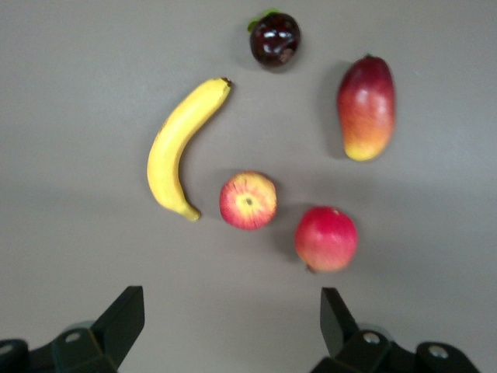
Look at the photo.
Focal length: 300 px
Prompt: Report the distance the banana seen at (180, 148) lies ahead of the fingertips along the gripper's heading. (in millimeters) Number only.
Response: 229

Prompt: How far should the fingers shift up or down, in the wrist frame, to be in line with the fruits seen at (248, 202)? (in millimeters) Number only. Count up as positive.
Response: 30

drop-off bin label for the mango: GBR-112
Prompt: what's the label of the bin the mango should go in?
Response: bin GBR-112

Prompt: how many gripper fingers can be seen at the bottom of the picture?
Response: two fingers

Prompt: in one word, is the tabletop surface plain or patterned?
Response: plain

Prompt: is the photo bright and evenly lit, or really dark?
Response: fairly evenly lit, not really dark

